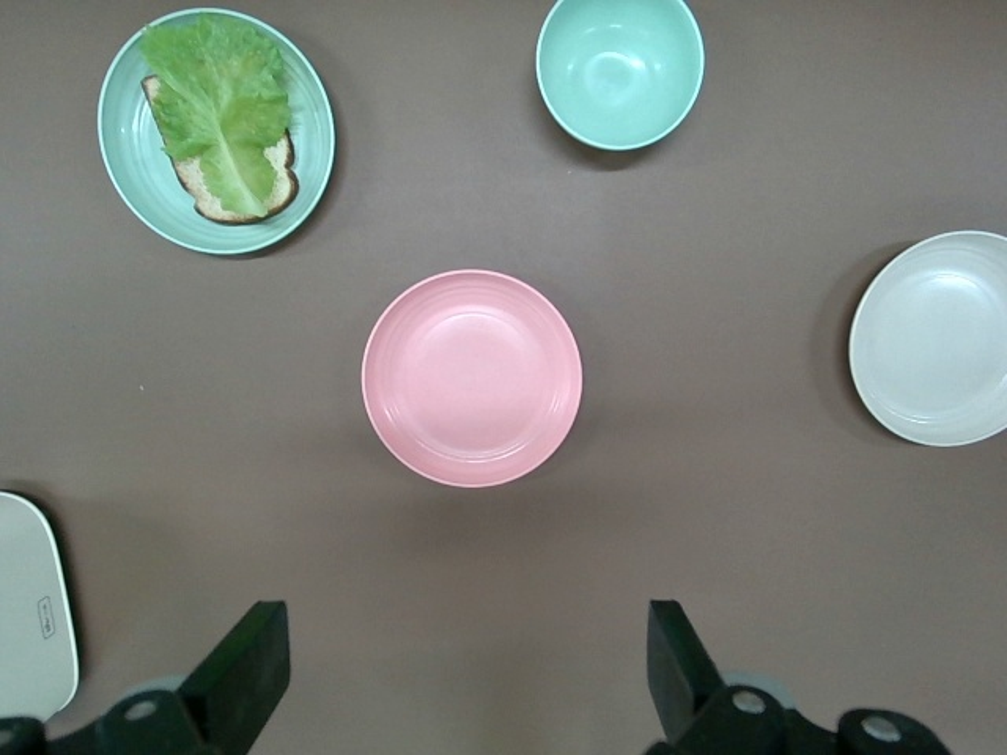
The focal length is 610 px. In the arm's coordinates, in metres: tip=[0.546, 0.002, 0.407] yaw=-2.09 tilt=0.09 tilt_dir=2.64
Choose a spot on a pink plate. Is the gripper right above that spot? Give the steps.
Pink plate: at (469, 357)
Going straight down, the gripper lands at: (496, 372)
Error right in the image ≈ -0.025 m
Error up in the image ≈ 0.015 m
Image right, in the arm's axes = (cos(yaw), sin(yaw)) = (cos(-2.09), sin(-2.09)) = (-0.496, -0.868)
Image up, in the arm's axes = (-sin(yaw), cos(yaw)) = (0.868, -0.496)
Move = error right * image right + error up * image up = -0.025 * (-0.496, -0.868) + 0.015 * (0.868, -0.496) = (0.025, 0.014) m
New position = tip + move = (0.546, 0.002) + (0.025, 0.014) = (0.571, 0.016) m
Distance to move = sqrt(0.025^2 + 0.014^2) = 0.029 m
Lined up (within 0.02 m)? 0.029 >= 0.02, so no
